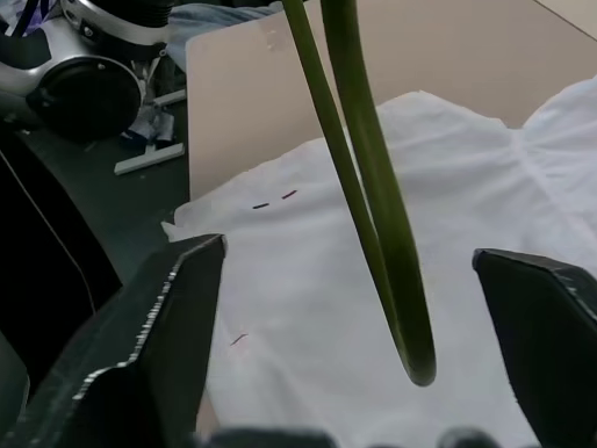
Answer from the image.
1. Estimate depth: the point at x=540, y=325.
0.08 meters
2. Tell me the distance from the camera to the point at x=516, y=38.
0.43 meters
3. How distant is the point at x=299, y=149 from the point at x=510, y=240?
0.19 meters
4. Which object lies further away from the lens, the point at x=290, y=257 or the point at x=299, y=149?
The point at x=299, y=149
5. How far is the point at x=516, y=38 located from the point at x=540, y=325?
0.44 meters
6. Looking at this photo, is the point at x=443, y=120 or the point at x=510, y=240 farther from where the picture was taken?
The point at x=443, y=120
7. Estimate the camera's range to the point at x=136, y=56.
0.31 meters
